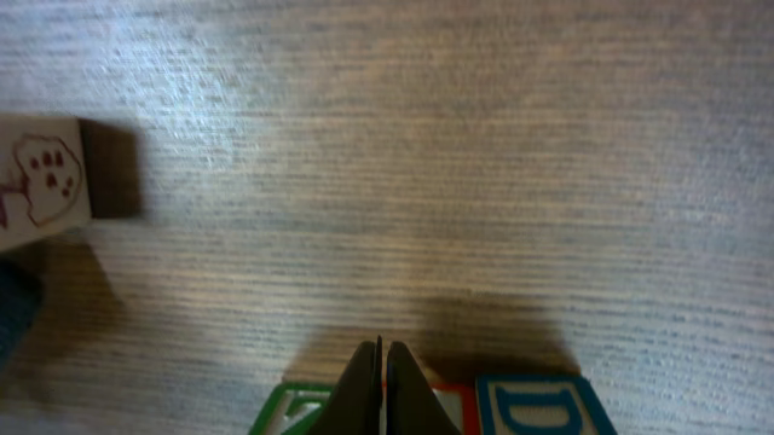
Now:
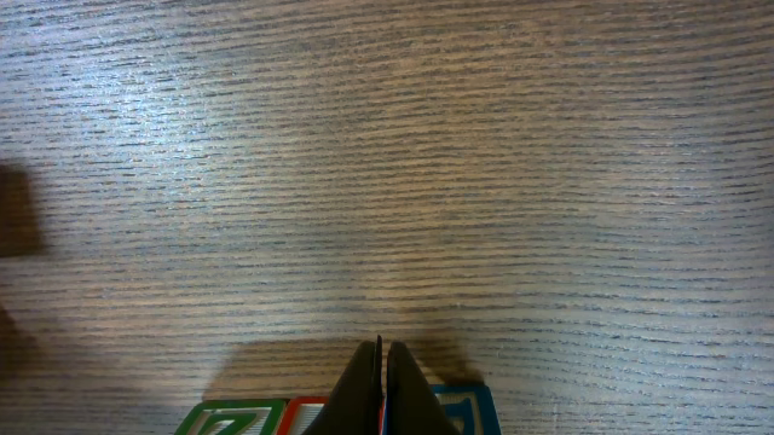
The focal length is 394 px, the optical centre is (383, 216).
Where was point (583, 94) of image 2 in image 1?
[740, 96]
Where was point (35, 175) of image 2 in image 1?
[144, 138]
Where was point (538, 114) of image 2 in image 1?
[686, 113]
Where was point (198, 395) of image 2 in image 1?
[279, 375]
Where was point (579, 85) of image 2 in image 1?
[738, 85]
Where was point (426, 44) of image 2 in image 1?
[575, 31]
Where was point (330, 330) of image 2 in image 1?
[427, 321]
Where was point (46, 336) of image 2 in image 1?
[134, 302]
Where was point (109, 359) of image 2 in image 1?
[193, 331]
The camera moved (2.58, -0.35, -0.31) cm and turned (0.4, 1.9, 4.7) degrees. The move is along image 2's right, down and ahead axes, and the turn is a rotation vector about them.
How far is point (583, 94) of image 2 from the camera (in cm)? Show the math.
Match in image 1: (740, 96)
Lens distortion: small
Corrected for the turn = (740, 96) rotated by (-0.4, -1.9, -4.7) degrees = (706, 75)
Disparity in x = 706 − 583 = 123 px
Pixels from centre = 706 − 383 = 323 px
Depth = (focal length × move right − pixels from centre × move ahead) / disparity = (394 × 2.58 − 323 × (-0.31)) / 123 = (1016.52 − (-100.13)) / 123 = 1116.65 / 123 = 9.1 cm
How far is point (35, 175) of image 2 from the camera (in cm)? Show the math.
Match in image 1: (144, 138)
Lens distortion: small
Corrected for the turn = (144, 138) rotated by (-0.4, -1.9, -4.7) degrees = (120, 160)
Disparity in x = 120 − 35 = 85 px
Pixels from centre = 120 − 383 = -263 px
Depth = (focal length × move right − pixels from centre × move ahead) / disparity = (394 × 2.58 − (-263) × (-0.31)) / 85 = (1016.52 − 81.53) / 85 = 934.99 / 85 = 11.0 cm
